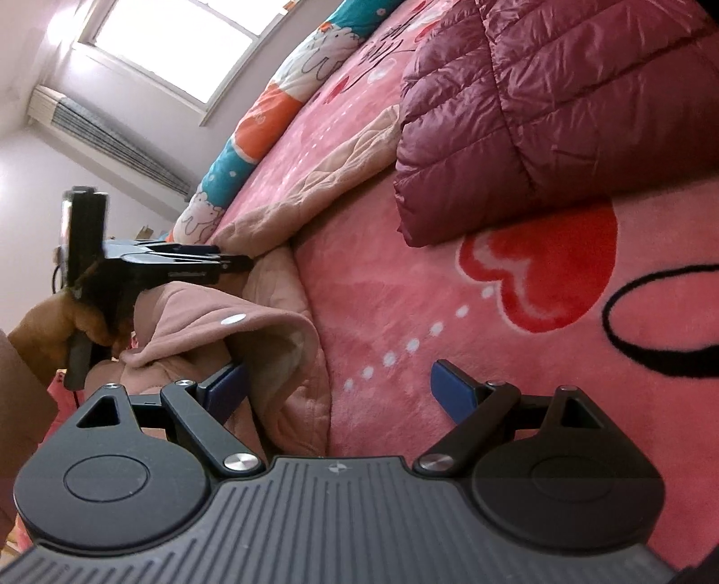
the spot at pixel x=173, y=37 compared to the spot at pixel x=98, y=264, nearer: spot at pixel x=98, y=264
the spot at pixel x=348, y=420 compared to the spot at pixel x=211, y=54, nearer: spot at pixel x=348, y=420
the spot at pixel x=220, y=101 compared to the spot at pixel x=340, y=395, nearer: spot at pixel x=340, y=395
